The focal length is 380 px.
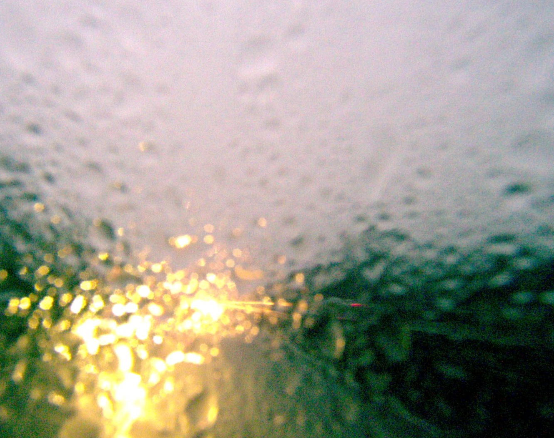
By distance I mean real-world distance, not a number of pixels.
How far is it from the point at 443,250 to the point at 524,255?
9.29 m

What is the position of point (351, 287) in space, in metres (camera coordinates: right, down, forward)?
(10.46, 10.19, 56.54)

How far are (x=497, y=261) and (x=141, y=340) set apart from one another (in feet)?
94.5

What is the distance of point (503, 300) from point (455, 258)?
8.23m

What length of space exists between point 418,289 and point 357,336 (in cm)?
3397

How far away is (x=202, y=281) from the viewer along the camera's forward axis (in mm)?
3917

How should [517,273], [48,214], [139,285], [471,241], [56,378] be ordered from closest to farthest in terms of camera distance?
[56,378]
[48,214]
[517,273]
[471,241]
[139,285]

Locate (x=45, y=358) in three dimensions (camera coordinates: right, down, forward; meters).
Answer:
(-7.18, 4.19, 10.21)

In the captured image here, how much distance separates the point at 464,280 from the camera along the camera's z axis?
3331 cm

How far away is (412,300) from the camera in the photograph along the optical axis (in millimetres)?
40676

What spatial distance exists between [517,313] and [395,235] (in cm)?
2276

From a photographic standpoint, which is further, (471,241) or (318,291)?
(318,291)

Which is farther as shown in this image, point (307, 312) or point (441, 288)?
point (441, 288)

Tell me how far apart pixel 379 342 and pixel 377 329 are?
1084 millimetres

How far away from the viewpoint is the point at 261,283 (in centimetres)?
425

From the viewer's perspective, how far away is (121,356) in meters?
10.7

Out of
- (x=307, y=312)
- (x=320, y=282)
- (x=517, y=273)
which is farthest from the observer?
(x=320, y=282)

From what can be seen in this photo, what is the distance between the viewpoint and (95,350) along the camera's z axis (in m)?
10.5

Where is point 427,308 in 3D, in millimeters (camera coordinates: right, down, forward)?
(14428, 9050, 39100)

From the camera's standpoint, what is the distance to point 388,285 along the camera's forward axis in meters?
48.9

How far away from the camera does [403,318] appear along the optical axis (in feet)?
25.1

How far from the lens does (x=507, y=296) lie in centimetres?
2884

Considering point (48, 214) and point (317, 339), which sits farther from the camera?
point (48, 214)
